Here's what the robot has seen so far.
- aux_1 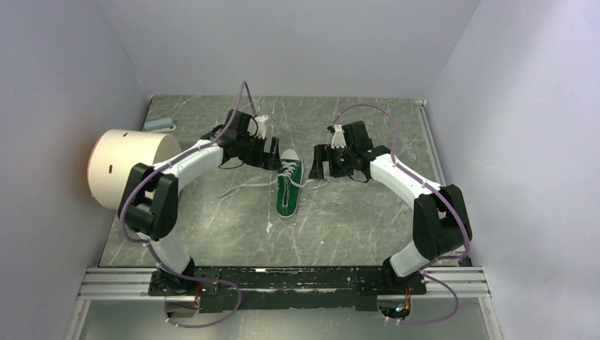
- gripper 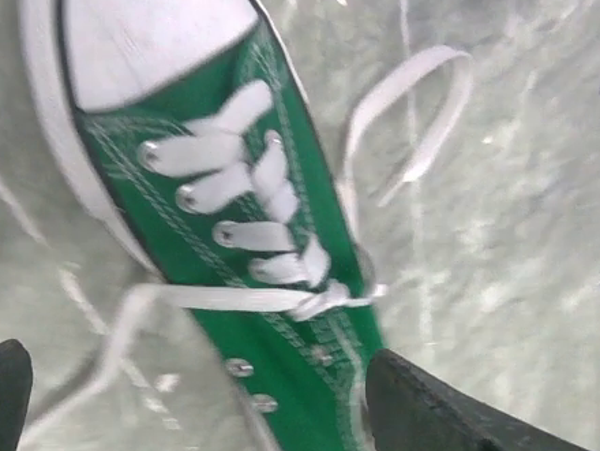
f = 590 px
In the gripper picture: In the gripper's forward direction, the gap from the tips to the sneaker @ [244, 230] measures 0.05 metres.
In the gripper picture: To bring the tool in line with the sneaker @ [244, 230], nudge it right.
